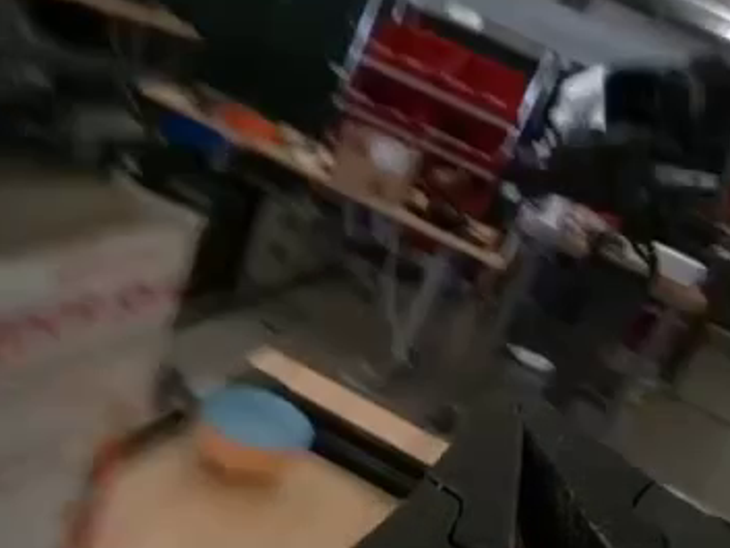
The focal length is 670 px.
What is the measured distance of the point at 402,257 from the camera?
14.563ft

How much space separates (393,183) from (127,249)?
278.5 centimetres

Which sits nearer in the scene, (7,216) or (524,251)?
(7,216)

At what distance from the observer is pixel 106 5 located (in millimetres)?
3813

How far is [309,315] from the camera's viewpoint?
3666mm

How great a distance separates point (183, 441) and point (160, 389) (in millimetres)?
90

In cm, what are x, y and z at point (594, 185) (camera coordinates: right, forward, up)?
(16.5, 46.8, 6.4)

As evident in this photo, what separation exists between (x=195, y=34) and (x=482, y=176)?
2.170 metres

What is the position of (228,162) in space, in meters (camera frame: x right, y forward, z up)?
(-0.680, 3.609, 0.565)

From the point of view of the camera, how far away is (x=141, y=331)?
397 millimetres

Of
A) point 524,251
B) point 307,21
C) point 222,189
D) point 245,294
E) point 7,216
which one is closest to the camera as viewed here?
point 7,216

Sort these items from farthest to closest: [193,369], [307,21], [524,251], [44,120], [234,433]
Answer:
[307,21] → [44,120] → [524,251] → [193,369] → [234,433]

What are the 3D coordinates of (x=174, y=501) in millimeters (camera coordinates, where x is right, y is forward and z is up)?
(-180, 661, -219)

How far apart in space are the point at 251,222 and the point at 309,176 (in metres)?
0.517

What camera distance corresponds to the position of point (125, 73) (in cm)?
418.5

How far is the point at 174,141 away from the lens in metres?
3.701

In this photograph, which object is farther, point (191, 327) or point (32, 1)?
point (32, 1)

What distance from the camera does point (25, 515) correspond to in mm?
380

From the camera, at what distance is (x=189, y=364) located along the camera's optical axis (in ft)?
9.010

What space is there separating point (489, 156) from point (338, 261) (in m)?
1.386

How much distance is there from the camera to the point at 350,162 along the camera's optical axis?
3140 millimetres

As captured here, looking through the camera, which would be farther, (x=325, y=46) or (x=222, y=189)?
(x=325, y=46)

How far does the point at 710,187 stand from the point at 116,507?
0.571m
